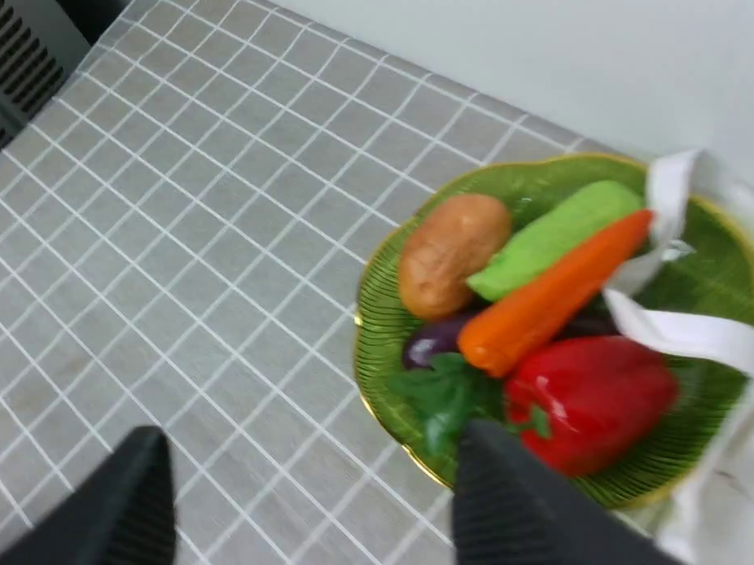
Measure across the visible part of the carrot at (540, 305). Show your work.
Real span ~ 14.7 cm
Edge pixels: (469, 362), (651, 218)
Span in pixels = sqrt((651 - 469)**2 + (362 - 218)**2) = 232 px
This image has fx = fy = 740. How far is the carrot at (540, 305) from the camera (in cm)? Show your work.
Distance from the camera = focal length * real span / span in pixels = 740 * 14.7 / 232 = 46.9 cm
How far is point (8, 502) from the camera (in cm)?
56.5
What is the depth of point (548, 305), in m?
0.440
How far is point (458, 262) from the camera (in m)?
0.469
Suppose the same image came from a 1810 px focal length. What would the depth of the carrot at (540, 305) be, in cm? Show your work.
Distance from the camera = focal length * real span / span in pixels = 1810 * 14.7 / 232 = 114.7 cm
